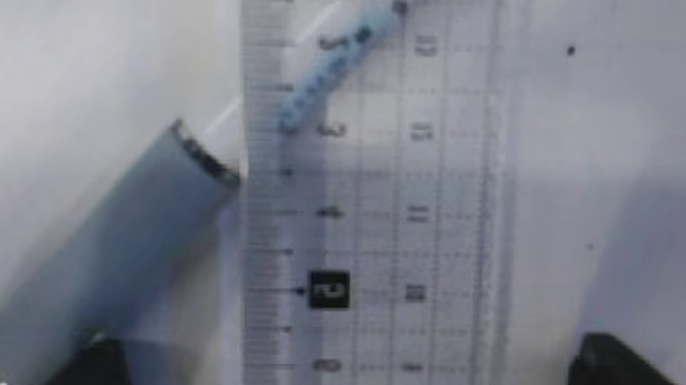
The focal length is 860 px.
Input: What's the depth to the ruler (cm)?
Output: 10.8
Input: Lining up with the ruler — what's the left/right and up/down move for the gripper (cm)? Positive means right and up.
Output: (0.4, 2.5)
